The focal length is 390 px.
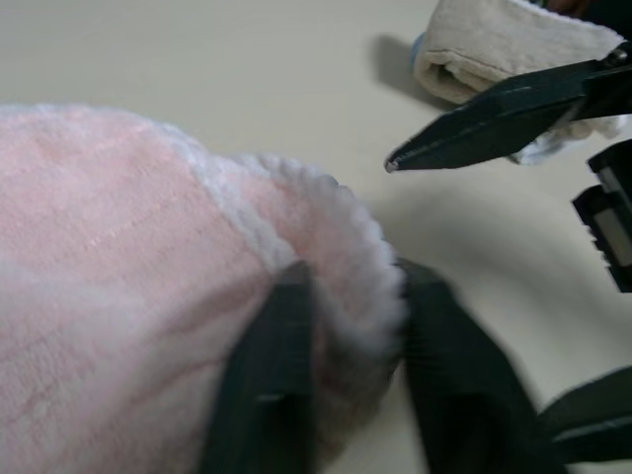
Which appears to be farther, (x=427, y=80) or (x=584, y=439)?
(x=427, y=80)

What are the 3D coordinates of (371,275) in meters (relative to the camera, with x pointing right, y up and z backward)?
(0.012, -0.008, -0.087)

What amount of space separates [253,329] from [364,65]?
31.8cm

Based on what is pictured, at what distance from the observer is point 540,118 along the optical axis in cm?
11.5

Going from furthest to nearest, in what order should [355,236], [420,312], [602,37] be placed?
[602,37] > [355,236] > [420,312]

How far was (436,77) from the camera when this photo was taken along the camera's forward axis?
1.040 feet

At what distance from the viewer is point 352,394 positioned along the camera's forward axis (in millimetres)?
82

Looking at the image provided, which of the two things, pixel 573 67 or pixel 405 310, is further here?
pixel 573 67

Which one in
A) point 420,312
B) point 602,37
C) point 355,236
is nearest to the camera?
point 420,312

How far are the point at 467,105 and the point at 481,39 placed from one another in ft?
0.800

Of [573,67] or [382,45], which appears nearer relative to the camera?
[573,67]

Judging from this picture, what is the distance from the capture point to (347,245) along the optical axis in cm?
9.9

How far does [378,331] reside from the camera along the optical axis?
78 millimetres

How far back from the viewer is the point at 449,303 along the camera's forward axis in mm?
75

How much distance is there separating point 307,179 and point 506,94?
2.39 inches

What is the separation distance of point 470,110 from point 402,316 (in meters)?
0.064

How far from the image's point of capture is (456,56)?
0.296 m

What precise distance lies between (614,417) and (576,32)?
33.5 centimetres

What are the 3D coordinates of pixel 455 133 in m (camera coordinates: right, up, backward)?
(0.038, 0.029, -0.107)

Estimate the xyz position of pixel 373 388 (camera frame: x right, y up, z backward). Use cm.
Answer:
(1.2, -3.1, -8.2)

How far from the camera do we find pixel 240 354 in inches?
2.65

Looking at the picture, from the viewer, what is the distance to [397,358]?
78 millimetres
